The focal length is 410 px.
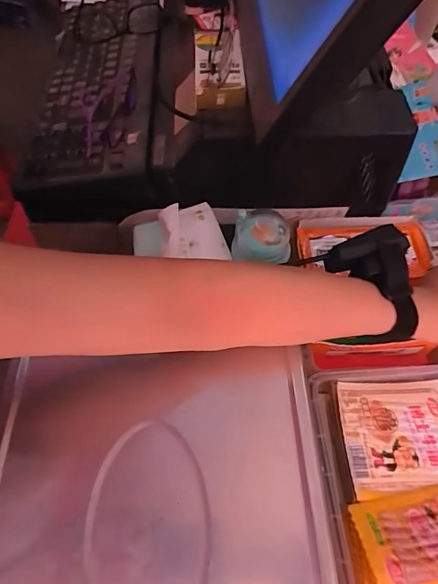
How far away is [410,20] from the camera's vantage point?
2.229ft

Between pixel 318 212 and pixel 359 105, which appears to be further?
pixel 318 212

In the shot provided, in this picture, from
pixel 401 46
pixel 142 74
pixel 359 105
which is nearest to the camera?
pixel 359 105

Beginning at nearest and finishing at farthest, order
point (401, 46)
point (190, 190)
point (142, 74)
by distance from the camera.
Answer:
point (190, 190) → point (142, 74) → point (401, 46)

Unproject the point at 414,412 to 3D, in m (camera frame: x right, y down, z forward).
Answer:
(0.176, 0.108, 0.392)

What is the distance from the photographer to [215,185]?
45.7 centimetres

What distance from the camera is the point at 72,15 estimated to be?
0.59m

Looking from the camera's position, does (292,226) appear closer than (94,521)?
No

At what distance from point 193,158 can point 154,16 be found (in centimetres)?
29.0

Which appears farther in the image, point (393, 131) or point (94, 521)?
point (393, 131)

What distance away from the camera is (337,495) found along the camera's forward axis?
1.183ft

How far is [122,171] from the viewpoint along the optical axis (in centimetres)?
43.1

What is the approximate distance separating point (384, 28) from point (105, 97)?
0.34 meters

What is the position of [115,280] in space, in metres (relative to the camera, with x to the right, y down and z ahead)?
(-0.067, -0.008, 0.258)

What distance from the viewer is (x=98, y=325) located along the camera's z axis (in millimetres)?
246

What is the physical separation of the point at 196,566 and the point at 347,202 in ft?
1.27

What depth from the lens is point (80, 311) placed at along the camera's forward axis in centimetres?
24.0

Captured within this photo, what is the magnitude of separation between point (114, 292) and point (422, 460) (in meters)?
0.30

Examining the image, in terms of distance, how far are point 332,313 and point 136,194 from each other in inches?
10.20

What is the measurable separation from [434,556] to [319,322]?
18.9 centimetres

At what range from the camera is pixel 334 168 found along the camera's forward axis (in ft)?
1.45

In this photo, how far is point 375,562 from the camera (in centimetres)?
32.8

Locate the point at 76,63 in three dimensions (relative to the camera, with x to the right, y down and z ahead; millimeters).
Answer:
(-193, -311, 524)
